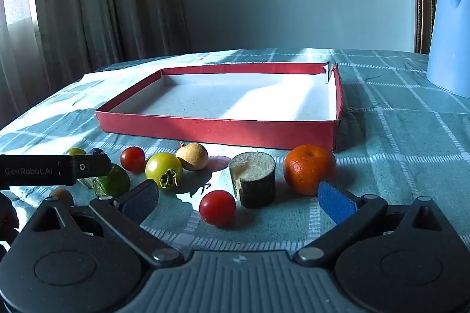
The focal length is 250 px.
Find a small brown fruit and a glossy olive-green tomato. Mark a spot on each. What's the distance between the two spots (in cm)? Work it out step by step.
Small brown fruit: pixel (192, 155), depth ≈ 22.2 cm
Glossy olive-green tomato: pixel (163, 167), depth ≈ 20.2 cm
Offset across the image ≈ 2.4 cm
Depth offset = 22.2 - 20.2 = 2.0 cm
Distance = √(offset across the image² + depth offset²) = √(2.4² + 2.0²) = 3.1 cm
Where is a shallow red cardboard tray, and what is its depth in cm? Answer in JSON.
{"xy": [227, 104], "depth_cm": 35.7}
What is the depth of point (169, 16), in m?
1.299
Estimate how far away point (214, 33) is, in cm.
130.1
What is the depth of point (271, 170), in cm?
17.8
